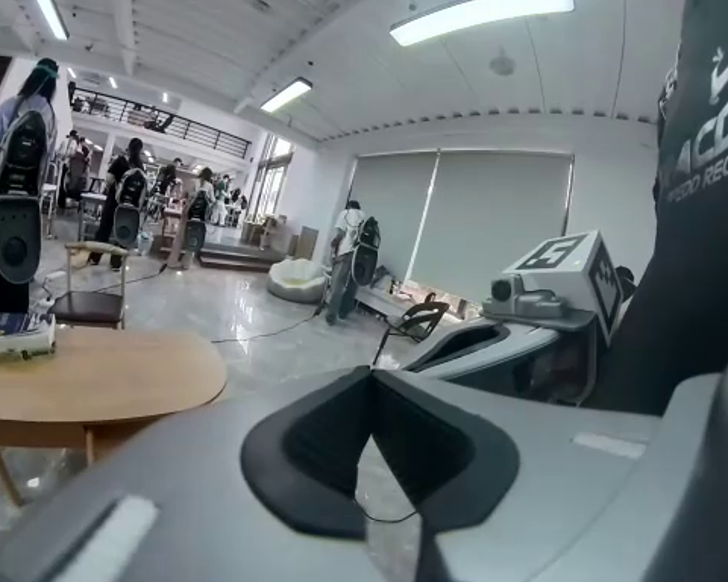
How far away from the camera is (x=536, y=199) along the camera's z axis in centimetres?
214.6

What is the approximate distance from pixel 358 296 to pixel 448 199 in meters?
1.990

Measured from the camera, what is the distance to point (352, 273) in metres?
2.566

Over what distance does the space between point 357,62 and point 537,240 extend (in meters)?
2.853

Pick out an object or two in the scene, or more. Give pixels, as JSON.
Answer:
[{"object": "table", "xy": [96, 375]}]

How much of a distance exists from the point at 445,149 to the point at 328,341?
2.957 metres

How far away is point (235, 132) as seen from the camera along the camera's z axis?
661.9cm

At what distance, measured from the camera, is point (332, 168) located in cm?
414.5

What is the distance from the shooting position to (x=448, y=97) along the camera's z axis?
6.627 ft

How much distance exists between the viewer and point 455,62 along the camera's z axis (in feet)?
4.727

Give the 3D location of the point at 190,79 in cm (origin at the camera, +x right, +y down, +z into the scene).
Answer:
(-286.3, -328.3, 220.1)

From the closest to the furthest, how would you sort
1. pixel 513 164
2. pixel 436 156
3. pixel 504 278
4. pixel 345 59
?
pixel 504 278
pixel 345 59
pixel 513 164
pixel 436 156

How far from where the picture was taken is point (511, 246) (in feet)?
7.836

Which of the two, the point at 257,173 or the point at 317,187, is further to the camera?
the point at 257,173

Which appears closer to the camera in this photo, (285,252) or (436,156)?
(436,156)

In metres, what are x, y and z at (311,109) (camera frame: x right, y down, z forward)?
(-0.884, -2.950, 3.014)

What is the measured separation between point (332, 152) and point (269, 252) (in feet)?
8.353

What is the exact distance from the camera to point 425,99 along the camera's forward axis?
217.4cm
